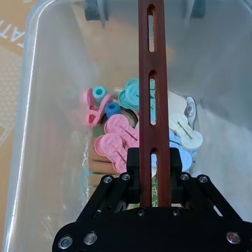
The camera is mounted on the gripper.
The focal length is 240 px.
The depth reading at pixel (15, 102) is 0.54 m.
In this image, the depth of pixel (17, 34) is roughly 0.58 m.
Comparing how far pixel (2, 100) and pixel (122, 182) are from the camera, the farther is pixel (2, 100).
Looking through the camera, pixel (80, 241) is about 0.11 m away.
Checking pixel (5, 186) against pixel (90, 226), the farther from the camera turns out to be pixel (5, 186).
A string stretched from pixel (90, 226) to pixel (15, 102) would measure 0.49 m.
